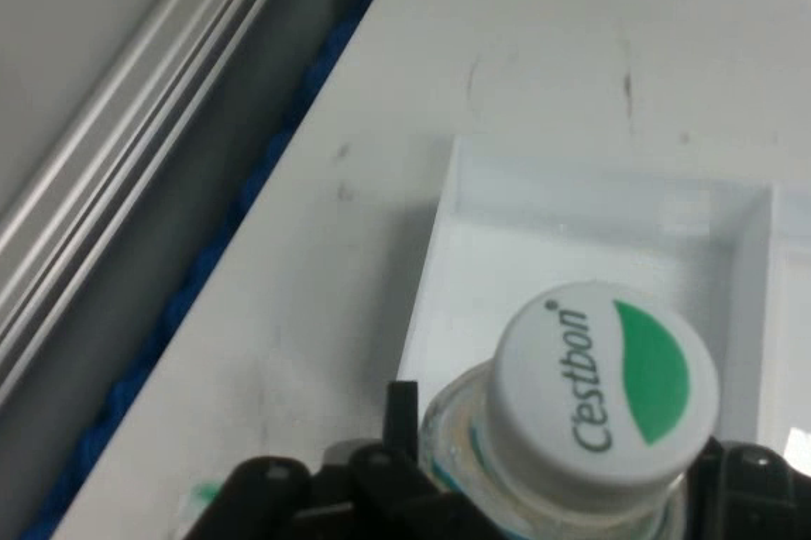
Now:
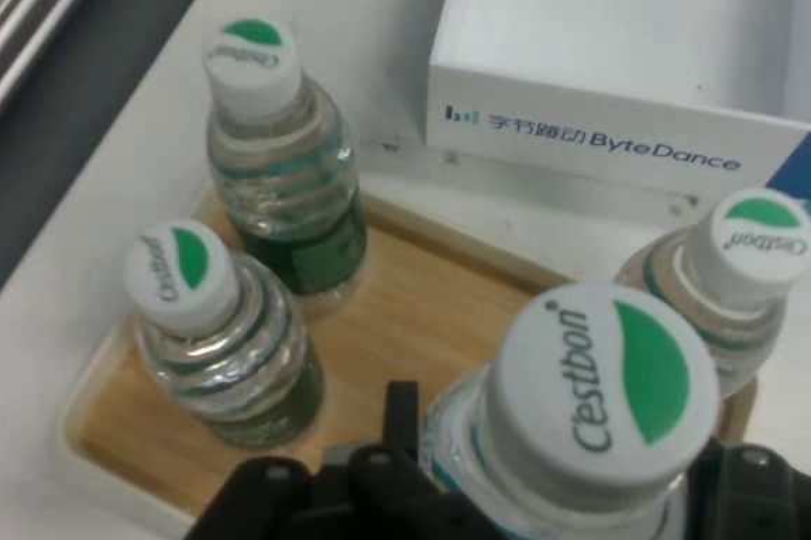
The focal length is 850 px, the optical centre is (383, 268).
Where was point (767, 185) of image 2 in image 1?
hidden
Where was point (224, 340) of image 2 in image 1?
out of view
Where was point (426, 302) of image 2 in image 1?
out of view
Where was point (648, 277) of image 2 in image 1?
out of view
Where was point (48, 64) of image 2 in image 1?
[71, 333]
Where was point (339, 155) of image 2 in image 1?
out of view
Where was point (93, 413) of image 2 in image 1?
out of view
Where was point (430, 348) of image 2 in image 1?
out of view
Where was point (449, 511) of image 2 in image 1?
on the gripper
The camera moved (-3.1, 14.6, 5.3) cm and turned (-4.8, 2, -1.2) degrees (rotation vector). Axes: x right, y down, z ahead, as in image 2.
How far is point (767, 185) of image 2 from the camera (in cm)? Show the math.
Same point in image 1: hidden, so can't triangulate
Estimated depth: about 44.1 cm
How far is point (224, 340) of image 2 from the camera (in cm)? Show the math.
Same point in image 1: out of view, so can't triangulate
Estimated depth: about 27.9 cm
